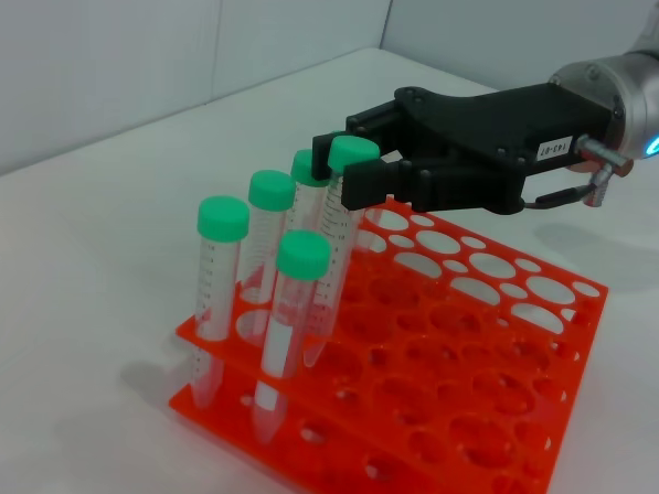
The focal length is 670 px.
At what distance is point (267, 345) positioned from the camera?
28.3 centimetres

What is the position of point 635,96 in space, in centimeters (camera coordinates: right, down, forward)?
(15.0, -7.4, 33.7)

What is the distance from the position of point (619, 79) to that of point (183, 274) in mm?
270

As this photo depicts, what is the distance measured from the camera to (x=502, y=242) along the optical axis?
1.804ft

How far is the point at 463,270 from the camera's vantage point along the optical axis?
0.412 meters

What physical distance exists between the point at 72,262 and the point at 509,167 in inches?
10.47

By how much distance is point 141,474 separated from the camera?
11.65 inches

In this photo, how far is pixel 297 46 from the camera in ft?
2.511

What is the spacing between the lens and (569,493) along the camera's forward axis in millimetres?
338

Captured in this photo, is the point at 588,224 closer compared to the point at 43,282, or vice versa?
the point at 43,282

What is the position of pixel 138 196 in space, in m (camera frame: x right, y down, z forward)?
(-0.139, -0.037, 0.491)

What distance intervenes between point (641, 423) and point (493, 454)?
0.510 feet

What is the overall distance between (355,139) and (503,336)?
13.3cm

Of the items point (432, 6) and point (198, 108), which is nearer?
point (198, 108)

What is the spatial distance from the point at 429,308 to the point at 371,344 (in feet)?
0.166

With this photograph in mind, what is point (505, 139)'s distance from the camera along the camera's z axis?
0.303 metres

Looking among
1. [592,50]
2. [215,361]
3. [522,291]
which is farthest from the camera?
[592,50]

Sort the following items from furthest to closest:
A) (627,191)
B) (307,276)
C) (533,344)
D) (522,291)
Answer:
(627,191) > (522,291) > (533,344) > (307,276)

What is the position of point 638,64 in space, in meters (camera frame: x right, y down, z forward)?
(0.157, -0.093, 0.348)

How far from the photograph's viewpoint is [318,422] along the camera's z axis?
1.077ft

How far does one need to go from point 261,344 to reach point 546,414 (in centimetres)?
13.3

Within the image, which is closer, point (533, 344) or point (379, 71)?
point (533, 344)

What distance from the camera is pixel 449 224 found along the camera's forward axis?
17.24 inches
